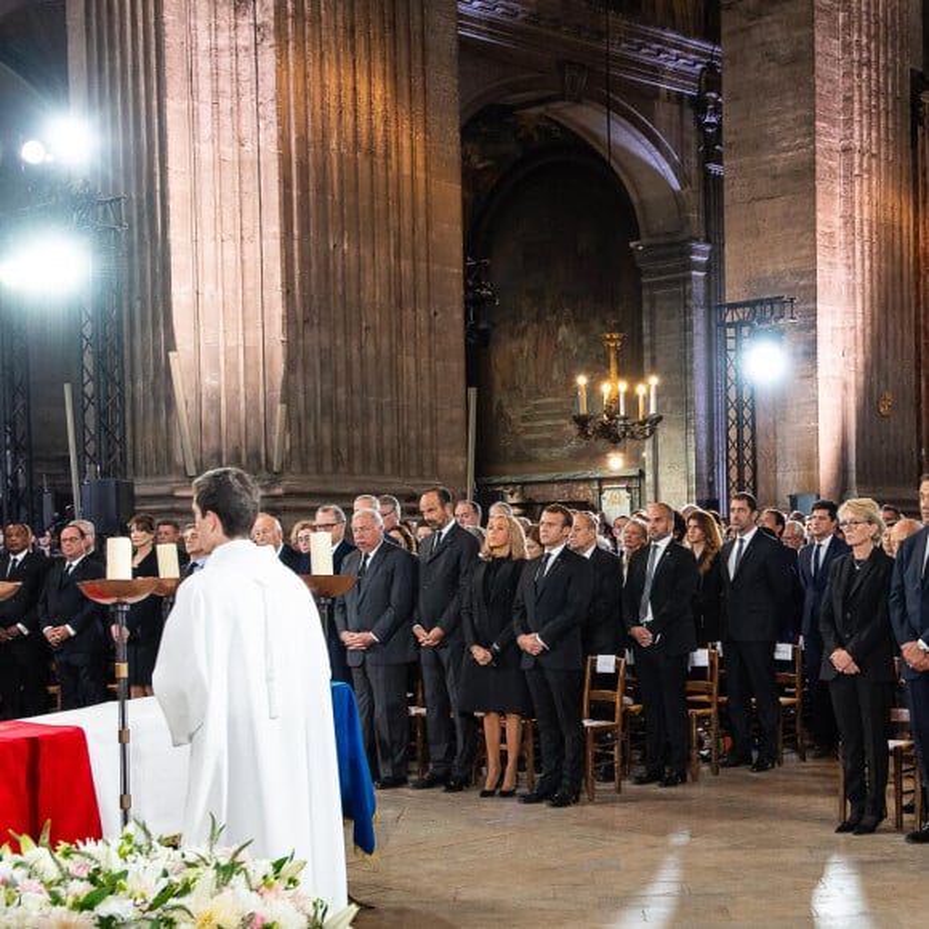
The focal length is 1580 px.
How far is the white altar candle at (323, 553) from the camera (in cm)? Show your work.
Endpoints: (321, 530), (321, 575)
Actual size: about 18.0 cm
Size in pixels = 575 - 530 = 45 px
Depth = focal length * actual size / size in pixels = 1580 * 18.0 / 45 = 632.0 cm
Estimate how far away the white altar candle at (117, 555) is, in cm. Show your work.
Endpoints: (119, 536), (119, 580)
Actual size: about 15.0 cm
Size in pixels = 580 - 536 = 44 px
Depth = focal length * actual size / size in pixels = 1580 * 15.0 / 44 = 538.6 cm
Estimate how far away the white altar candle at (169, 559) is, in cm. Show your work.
Endpoints: (166, 542), (169, 579)
Actual size: about 14.3 cm
Size in pixels = sqrt((169 - 166)^2 + (579 - 542)^2) = 37 px
Depth = focal length * actual size / size in pixels = 1580 * 14.3 / 37 = 610.6 cm
